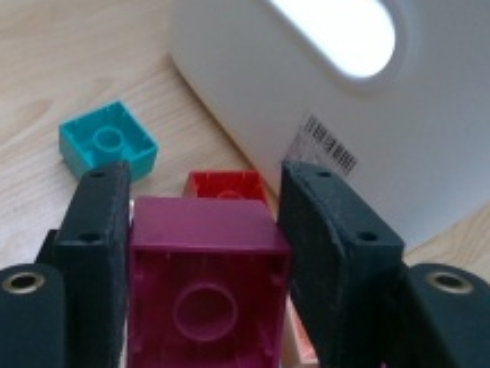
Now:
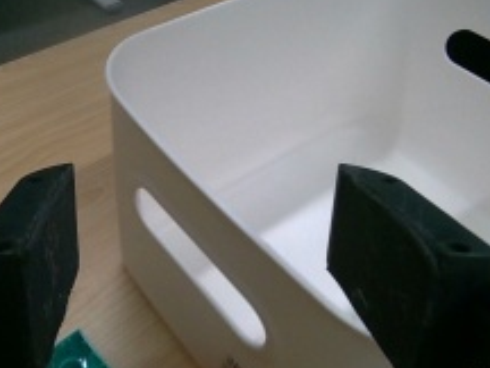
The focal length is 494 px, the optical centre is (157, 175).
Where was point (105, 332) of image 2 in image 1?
[142, 122]
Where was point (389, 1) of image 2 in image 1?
out of view
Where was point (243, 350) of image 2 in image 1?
[340, 94]
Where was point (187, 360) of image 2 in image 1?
[232, 160]
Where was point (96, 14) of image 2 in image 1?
out of view
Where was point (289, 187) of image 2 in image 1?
hidden
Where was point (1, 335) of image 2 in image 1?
on the gripper
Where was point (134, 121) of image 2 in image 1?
out of view
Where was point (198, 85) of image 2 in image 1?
out of view
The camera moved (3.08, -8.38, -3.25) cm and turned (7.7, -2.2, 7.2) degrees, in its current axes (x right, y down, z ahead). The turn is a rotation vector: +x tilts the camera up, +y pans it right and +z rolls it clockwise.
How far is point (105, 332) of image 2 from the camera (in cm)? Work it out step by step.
Same point in image 1: (142, 122)
Lens distortion: small
With the camera's turn undone = (142, 122) rotated by (-7.7, 2.2, -7.2) degrees = (159, 190)
Parallax in y = 190 - 332 = -142 px
Pixels from centre = 190 - 175 = 15 px
Depth = (focal length · move down - pixels from centre · move ahead) / parallax = (494 · (-8.38) - 15 · (-3.25)) / (-142) = (-4139.72 - (-48.75)) / (-142) = -4090.97 / (-142) = 28.8 cm
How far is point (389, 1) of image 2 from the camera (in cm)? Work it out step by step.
Same point in image 1: out of view, so can't triangulate
Estimated depth ≈ 32.9 cm
